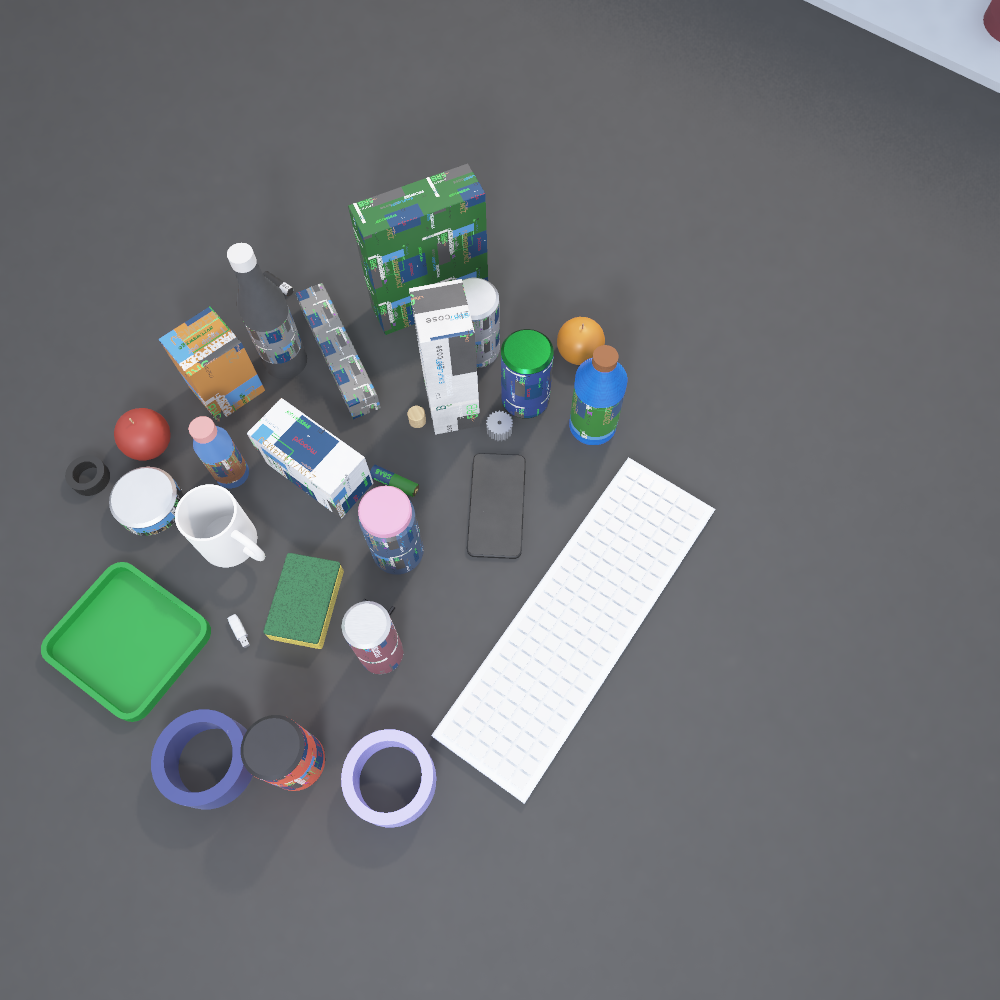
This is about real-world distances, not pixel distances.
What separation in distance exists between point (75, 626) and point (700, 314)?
3.043 feet

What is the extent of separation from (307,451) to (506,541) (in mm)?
272

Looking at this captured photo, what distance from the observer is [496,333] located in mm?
1177

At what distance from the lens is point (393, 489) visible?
1003 mm

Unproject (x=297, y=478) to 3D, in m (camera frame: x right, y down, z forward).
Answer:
(-0.257, -0.027, 1.119)

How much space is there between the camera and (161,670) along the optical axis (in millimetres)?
1062

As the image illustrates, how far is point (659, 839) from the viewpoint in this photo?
0.985m

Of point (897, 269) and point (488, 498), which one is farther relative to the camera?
point (897, 269)

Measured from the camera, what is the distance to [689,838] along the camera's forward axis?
0.985 m

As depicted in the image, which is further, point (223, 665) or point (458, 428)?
point (458, 428)

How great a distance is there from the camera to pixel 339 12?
1.512m

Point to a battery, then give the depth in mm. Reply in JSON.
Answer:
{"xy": [394, 480], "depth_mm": 1142}

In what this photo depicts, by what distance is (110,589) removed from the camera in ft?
3.618

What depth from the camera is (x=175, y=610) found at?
109.1 centimetres

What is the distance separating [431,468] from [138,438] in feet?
1.228

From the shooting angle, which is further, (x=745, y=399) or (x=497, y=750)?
(x=745, y=399)

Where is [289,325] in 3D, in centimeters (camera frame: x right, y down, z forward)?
(-27.2, -22.6, 114.2)

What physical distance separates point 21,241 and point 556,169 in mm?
816
